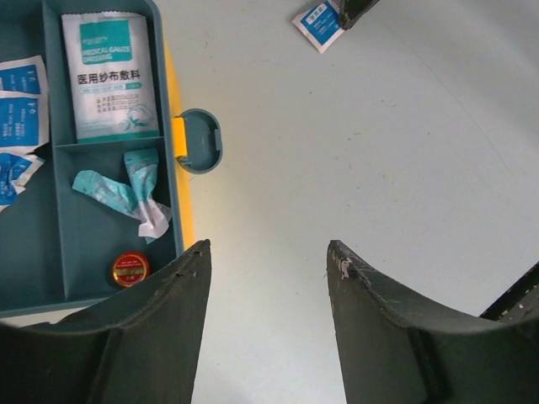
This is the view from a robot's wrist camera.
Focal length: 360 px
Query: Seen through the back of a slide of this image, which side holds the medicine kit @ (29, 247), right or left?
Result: Right
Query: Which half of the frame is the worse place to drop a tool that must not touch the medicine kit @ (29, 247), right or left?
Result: Left
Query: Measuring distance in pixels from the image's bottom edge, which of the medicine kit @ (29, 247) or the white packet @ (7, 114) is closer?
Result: The medicine kit
